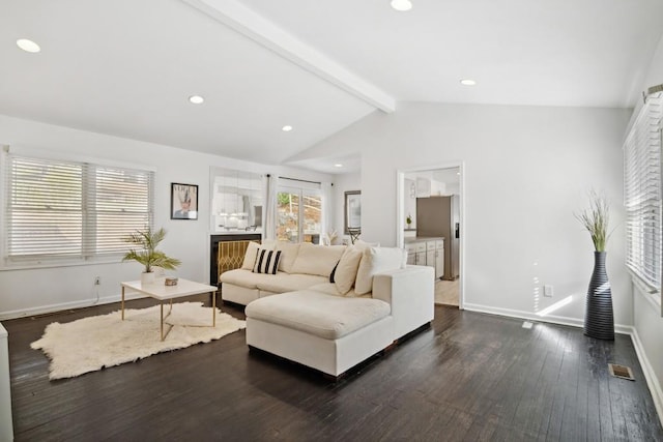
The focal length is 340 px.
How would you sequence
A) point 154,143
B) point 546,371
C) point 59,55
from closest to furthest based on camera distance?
1. point 546,371
2. point 59,55
3. point 154,143

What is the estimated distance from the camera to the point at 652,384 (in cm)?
236

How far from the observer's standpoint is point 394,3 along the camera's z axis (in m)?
2.43

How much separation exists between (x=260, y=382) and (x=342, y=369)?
23.1 inches

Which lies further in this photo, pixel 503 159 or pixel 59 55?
pixel 503 159

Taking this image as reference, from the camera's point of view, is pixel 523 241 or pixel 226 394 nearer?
pixel 226 394

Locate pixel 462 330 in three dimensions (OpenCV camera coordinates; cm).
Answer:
(140, 117, 367)

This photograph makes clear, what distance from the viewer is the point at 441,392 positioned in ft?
7.55

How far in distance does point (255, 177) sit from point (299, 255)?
8.92ft

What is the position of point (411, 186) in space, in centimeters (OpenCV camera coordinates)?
(163, -70, 700)

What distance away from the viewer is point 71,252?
4457 millimetres

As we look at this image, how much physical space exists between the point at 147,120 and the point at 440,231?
5365 mm

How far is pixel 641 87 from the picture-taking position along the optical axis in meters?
2.85

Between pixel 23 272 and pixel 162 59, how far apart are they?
307 cm

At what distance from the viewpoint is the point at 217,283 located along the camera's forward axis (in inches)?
237

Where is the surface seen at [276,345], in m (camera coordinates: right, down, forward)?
(-0.45, 1.00, 2.76)

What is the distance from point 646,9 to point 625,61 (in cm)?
76

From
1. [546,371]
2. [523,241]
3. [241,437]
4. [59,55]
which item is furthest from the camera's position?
[523,241]

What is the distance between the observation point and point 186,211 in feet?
18.4

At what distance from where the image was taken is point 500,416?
2.03 metres

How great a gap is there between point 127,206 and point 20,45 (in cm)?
240

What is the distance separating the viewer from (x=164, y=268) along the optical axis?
4.09m

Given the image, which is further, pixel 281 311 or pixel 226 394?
pixel 281 311
